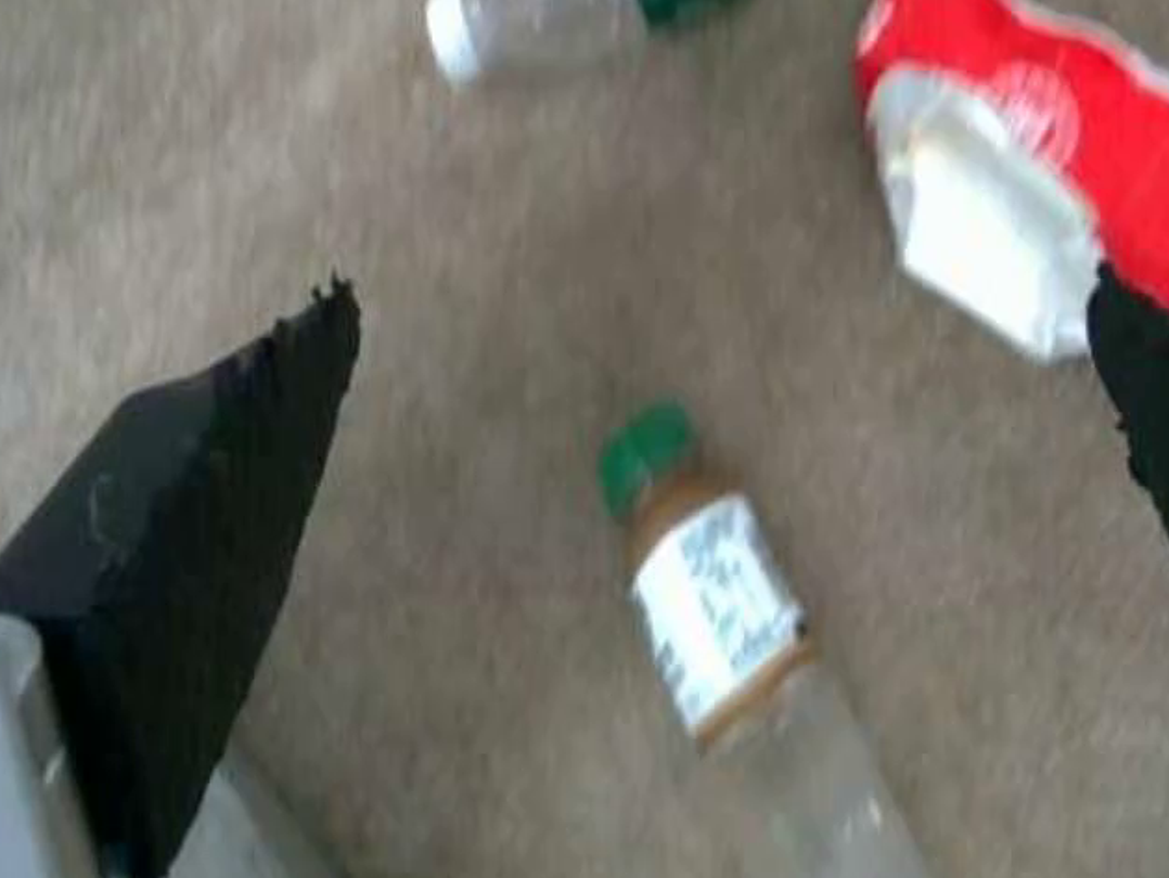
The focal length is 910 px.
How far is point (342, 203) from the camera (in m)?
0.452
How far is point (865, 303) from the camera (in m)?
0.385
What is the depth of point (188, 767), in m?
0.084
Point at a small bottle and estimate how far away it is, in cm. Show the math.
Location: (824, 836)
Edges: (678, 708), (811, 646)
Apparent size = √((811 − 678)² + (708 − 646)²) = 147 px
Physical size ≈ 5.0 cm
Depth = focal length × physical size / apparent size = 910 × 5.0 / 147 = 31.0 cm
